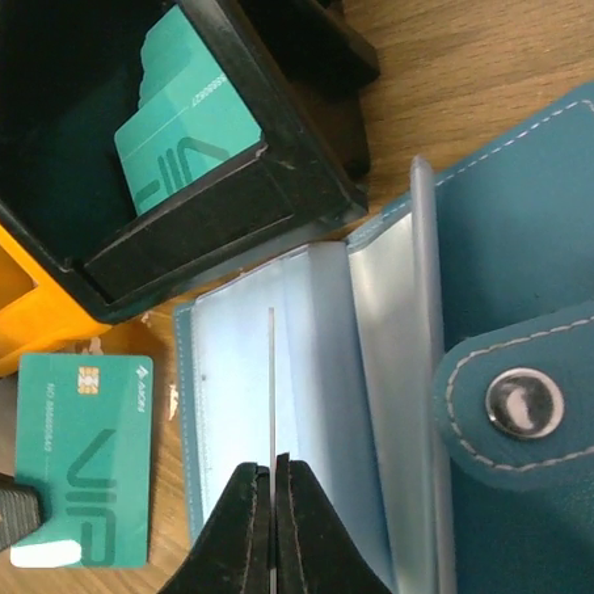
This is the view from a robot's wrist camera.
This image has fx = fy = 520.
object width the teal card located at x=83, y=438 (inches): 2
the teal card located at x=83, y=438 distance to camera (inches): 8
the teal card located at x=83, y=438 tip-to-tip length (inches): 3
